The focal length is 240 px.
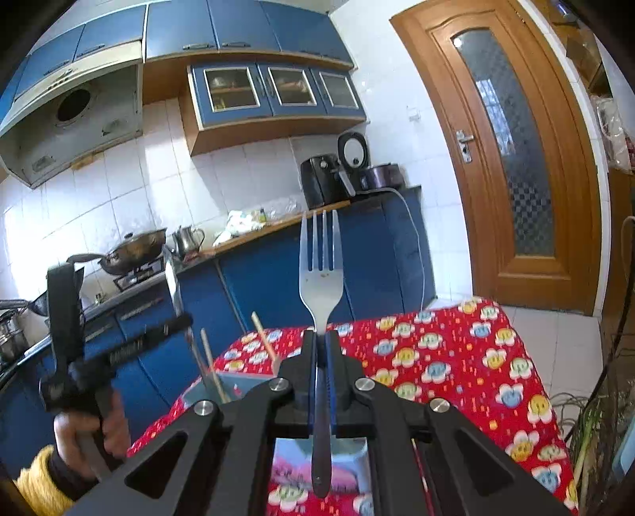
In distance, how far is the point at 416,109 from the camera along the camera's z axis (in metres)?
1.108

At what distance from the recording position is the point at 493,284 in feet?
3.860

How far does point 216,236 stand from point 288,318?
1.896ft

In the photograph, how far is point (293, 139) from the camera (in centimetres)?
139.5

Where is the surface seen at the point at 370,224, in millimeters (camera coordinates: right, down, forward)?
(249, -243, 1127)

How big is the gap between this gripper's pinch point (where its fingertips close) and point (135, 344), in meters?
0.141

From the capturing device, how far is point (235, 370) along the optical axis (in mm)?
427

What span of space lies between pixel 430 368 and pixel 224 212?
121.1 centimetres

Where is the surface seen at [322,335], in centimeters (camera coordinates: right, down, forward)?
(0.2, 3.1, 12.3)

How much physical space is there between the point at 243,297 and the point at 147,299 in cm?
32.4

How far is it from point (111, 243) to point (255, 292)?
31.99 inches

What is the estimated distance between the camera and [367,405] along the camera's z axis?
7.0 centimetres

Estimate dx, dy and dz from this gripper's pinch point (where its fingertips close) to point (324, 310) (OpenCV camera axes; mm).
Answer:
(2, -17, 2)

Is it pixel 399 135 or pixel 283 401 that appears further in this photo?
pixel 399 135

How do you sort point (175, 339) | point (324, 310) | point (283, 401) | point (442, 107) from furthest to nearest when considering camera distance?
point (442, 107) > point (175, 339) > point (324, 310) > point (283, 401)

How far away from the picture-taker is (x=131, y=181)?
2.900 feet

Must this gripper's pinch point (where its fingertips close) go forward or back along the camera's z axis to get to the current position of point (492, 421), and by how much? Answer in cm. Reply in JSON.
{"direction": "forward", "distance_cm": 4.2}

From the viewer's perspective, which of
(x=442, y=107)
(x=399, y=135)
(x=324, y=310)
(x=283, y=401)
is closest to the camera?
(x=283, y=401)

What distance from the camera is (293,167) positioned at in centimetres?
141.9

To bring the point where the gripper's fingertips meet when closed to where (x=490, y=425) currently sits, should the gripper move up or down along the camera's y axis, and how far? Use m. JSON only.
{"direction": "down", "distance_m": 0.118}

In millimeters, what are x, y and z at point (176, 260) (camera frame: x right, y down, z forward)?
(-677, -75, 1025)

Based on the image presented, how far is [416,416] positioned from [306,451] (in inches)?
5.33

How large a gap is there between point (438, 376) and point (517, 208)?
1.193m

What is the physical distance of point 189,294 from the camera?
2.224ft

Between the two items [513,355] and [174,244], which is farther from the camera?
[174,244]

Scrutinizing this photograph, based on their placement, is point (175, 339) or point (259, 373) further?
point (175, 339)

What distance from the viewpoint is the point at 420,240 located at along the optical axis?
140.4cm
